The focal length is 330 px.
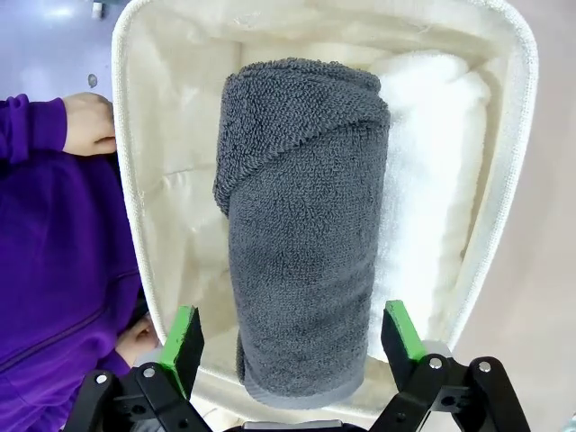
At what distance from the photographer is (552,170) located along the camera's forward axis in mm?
201

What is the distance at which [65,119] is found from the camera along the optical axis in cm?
32.8

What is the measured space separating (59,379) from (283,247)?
425mm

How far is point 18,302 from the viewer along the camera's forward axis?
0.28m

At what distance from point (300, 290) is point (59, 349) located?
14.83 inches

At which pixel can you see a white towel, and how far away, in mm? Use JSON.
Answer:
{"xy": [431, 180], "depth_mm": 162}

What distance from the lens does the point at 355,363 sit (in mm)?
179

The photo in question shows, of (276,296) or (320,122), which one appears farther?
(276,296)

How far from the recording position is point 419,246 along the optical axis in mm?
171

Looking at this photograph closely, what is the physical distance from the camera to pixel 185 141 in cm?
24.9

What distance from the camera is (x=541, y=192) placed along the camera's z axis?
0.21m

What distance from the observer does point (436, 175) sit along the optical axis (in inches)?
6.30

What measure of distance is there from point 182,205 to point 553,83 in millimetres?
325

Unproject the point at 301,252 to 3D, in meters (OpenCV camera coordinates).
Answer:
(0.006, 0.014, 0.144)

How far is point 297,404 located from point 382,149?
0.495 feet

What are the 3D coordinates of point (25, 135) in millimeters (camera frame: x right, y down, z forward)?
(-315, -104, 292)

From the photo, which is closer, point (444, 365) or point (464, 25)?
point (444, 365)

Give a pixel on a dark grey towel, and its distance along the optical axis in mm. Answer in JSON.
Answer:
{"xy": [302, 235], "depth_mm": 141}

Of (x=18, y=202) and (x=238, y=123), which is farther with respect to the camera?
(x=18, y=202)
